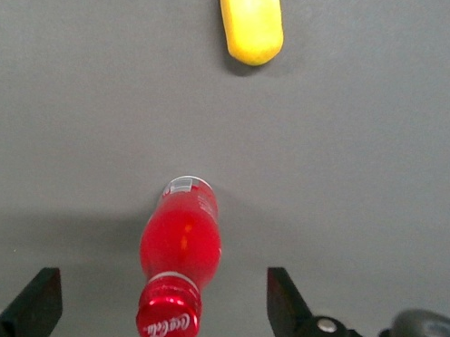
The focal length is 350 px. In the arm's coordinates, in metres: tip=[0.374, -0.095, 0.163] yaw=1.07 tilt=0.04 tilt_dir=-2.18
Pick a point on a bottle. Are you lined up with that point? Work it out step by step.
Bottle: pixel (180, 239)
Where the gripper would land: (160, 274)
Gap right in the picture ≈ 0.007 m
Gap up in the picture ≈ 0.003 m
Picture right, in the arm's axes = (cos(yaw), sin(yaw)) = (cos(1.07), sin(1.07)) = (0.480, 0.877)
Picture up, in the arm's axes = (-sin(yaw), cos(yaw)) = (-0.877, 0.480)
Move = gap right · picture right + gap up · picture up = 0.007 · (0.480, 0.877) + 0.003 · (-0.877, 0.480) = (0.001, 0.008) m
New position = tip + move = (0.374, -0.095) + (0.001, 0.008) = (0.375, -0.087) m
Distance to move = √(0.001² + 0.008²) = 0.008 m
Lined up (within 0.02 m)? 0.008 < 0.02, so yes
